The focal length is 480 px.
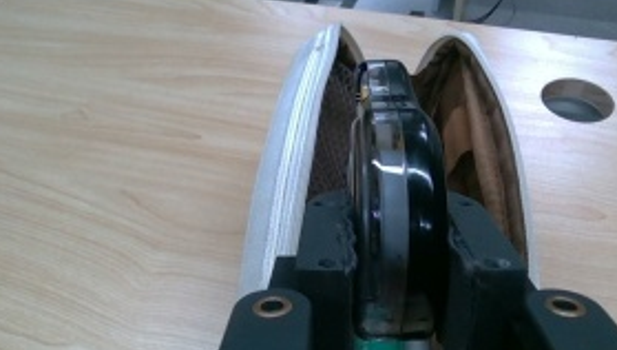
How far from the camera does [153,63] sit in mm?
408

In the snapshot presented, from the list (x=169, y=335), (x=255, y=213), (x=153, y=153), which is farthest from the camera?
(x=153, y=153)

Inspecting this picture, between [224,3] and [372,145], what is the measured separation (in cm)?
41.3

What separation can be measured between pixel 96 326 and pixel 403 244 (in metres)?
0.22

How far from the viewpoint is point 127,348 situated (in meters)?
0.24

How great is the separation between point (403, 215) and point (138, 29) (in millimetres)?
419

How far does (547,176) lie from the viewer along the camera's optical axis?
0.28 m

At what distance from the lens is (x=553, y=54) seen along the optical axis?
36.9cm

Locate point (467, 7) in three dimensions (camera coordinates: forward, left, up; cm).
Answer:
(161.2, -53.9, 56.4)

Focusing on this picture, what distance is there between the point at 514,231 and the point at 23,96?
38.4 centimetres

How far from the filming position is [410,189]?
8.7 centimetres

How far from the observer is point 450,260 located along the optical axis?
0.274 feet

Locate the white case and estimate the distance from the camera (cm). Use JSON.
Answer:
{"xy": [284, 162], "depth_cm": 16.1}

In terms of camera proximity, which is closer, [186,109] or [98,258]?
[98,258]

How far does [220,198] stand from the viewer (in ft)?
0.98

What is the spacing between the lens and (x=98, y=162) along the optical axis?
33.2 cm

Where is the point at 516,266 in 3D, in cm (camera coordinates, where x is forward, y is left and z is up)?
(7.2, -3.2, -1.4)

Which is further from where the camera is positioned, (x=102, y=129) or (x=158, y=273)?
(x=102, y=129)
